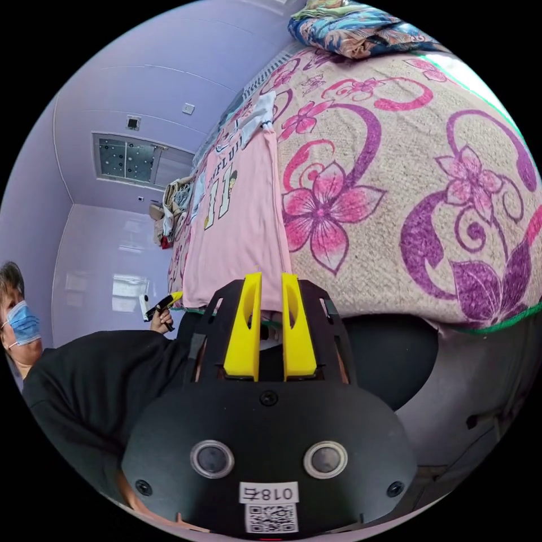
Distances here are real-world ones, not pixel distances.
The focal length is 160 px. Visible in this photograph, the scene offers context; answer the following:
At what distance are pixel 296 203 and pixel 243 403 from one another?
0.23m

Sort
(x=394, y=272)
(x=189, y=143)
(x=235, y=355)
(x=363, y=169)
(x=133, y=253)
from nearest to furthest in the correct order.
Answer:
(x=235, y=355) → (x=394, y=272) → (x=363, y=169) → (x=189, y=143) → (x=133, y=253)

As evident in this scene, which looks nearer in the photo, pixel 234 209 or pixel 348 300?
pixel 348 300

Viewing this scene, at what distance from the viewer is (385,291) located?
12.2 cm

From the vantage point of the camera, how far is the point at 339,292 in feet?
0.53

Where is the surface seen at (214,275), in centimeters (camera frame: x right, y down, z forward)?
(-15.2, -0.2, 41.1)

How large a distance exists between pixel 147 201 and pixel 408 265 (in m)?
3.36

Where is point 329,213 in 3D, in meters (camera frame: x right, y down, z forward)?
(0.070, -0.074, 0.176)

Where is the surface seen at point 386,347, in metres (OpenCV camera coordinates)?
(0.122, 0.075, 0.133)

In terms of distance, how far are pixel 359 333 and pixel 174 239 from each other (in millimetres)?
1404

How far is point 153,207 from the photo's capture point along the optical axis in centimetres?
224.6

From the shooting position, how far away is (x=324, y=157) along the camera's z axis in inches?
7.24

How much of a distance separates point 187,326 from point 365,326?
721 mm

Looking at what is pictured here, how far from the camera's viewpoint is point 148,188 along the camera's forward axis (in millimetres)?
1858

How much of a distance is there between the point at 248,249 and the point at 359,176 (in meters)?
0.22

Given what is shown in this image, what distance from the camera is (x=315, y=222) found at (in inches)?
7.40

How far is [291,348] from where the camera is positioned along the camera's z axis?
0.223ft

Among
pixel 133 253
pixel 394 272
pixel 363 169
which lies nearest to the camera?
pixel 394 272

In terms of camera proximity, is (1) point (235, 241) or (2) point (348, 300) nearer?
(2) point (348, 300)

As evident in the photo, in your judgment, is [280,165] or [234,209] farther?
[234,209]

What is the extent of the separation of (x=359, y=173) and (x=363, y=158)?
2.2cm

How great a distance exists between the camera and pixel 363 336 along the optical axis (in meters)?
0.15

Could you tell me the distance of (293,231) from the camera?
0.21m
